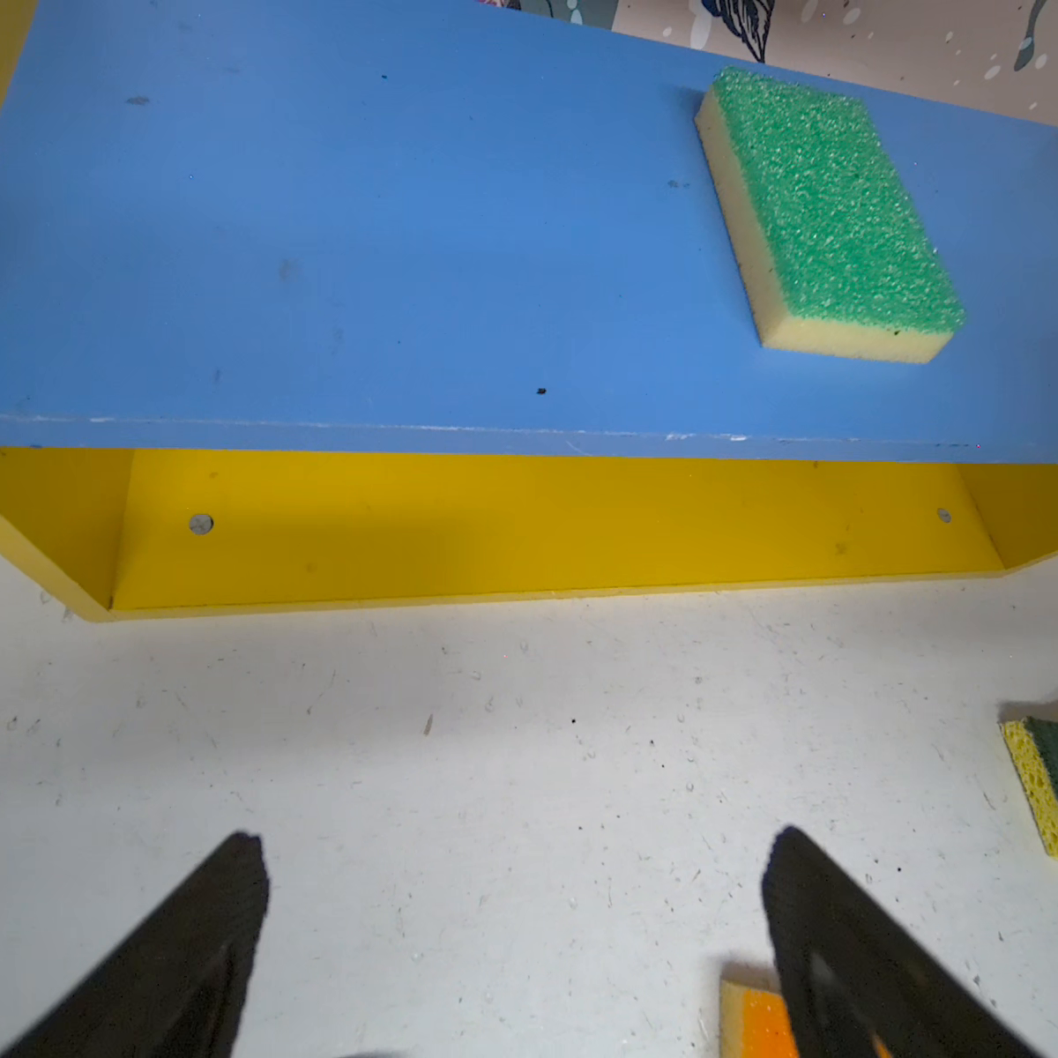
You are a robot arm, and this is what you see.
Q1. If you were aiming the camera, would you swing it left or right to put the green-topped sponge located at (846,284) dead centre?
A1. right

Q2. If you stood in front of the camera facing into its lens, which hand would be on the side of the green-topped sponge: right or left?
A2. left

